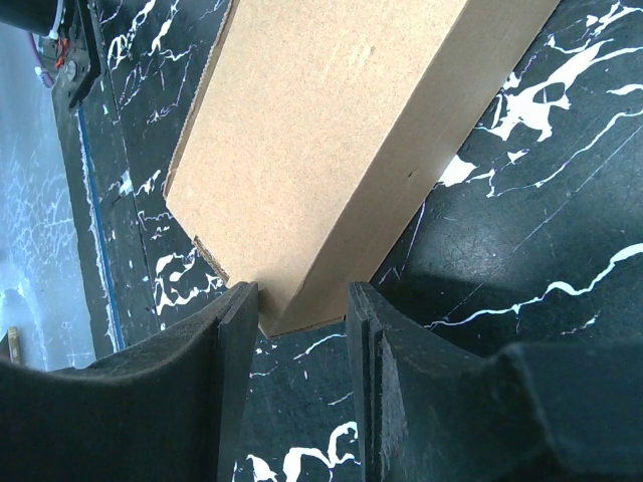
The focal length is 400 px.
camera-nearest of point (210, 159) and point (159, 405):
Point (159, 405)
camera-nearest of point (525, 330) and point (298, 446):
Point (525, 330)
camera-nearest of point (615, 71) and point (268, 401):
Point (615, 71)
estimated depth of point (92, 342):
38 centimeters
